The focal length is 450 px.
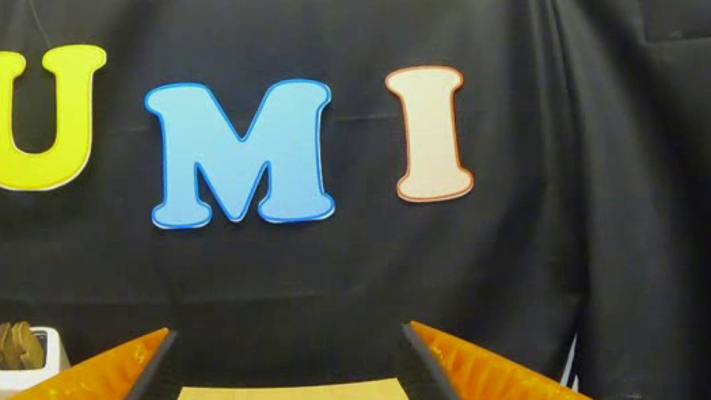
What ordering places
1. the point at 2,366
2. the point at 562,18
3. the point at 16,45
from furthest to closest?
the point at 562,18, the point at 16,45, the point at 2,366

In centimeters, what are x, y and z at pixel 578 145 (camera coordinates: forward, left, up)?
(90.2, -51.3, 12.2)

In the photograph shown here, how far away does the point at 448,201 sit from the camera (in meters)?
0.929

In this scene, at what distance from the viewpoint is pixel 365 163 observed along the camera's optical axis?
0.874 m

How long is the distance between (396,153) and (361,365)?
1.713 ft

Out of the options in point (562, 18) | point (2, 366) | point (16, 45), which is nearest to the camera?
point (2, 366)

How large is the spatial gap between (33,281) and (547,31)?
133.6cm

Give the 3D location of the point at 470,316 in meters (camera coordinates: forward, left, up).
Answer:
(0.946, -0.265, -0.302)

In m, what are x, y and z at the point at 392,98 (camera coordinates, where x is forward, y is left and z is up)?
(0.885, -0.081, 0.235)

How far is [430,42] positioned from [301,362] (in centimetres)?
82.9

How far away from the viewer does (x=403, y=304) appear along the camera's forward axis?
91.5cm

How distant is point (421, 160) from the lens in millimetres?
903

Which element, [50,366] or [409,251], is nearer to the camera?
[50,366]

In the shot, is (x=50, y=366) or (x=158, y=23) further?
(x=158, y=23)

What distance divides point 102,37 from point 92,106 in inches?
6.25

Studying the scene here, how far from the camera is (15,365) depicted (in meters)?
0.455

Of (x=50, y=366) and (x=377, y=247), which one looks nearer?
(x=50, y=366)

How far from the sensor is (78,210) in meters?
0.711

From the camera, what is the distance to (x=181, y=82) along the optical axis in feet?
2.446

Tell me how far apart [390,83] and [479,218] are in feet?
1.254

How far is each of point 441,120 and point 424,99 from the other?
6.2 centimetres

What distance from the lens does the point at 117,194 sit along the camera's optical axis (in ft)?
2.407

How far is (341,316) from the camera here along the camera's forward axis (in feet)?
2.906
